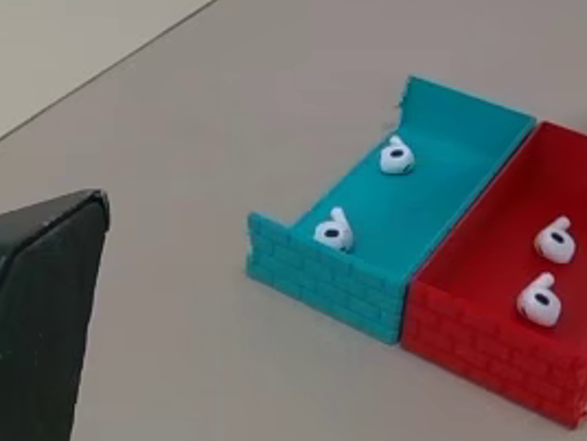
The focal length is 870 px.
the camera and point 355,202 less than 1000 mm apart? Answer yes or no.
yes
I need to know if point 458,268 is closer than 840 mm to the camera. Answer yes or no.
yes
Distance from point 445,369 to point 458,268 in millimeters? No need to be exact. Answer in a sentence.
Taking depth into account, point 458,268 and point 445,369 are 54 mm apart.
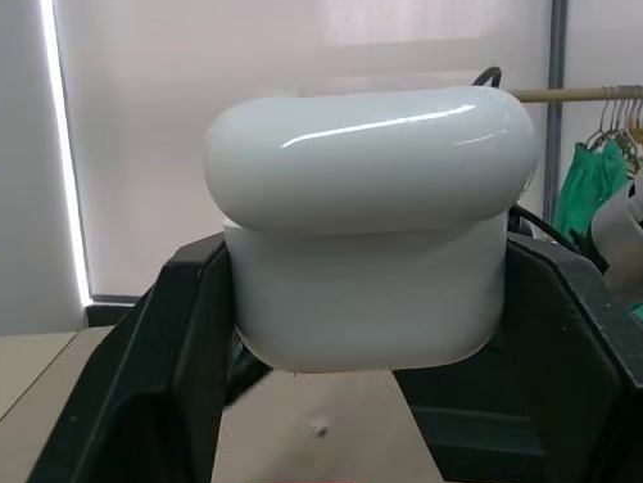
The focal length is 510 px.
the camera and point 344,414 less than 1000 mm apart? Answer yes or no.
yes
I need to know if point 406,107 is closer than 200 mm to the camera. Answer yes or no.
yes
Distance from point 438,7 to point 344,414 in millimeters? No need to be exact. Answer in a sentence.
Taking depth into account, point 344,414 and point 438,7 are 850 mm apart.
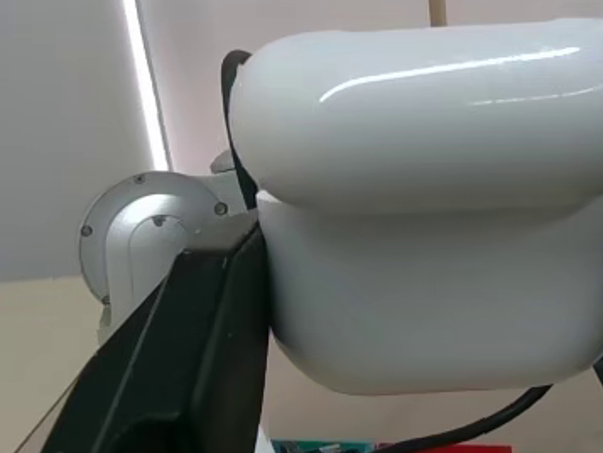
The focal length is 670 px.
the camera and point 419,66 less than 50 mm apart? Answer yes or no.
no
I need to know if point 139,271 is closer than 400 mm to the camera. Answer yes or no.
yes
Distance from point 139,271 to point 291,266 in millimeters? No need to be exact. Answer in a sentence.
Taking depth into account, point 291,266 and point 139,271 are 186 mm apart.
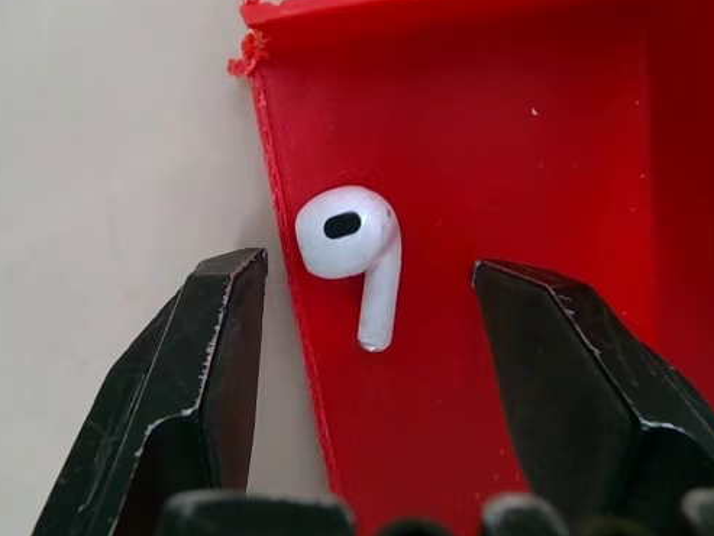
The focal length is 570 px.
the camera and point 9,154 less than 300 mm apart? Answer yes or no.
yes
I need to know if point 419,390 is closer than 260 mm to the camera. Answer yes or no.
yes
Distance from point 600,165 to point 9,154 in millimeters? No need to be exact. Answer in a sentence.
Taking depth into account, point 9,154 and point 600,165 are 112 mm apart.
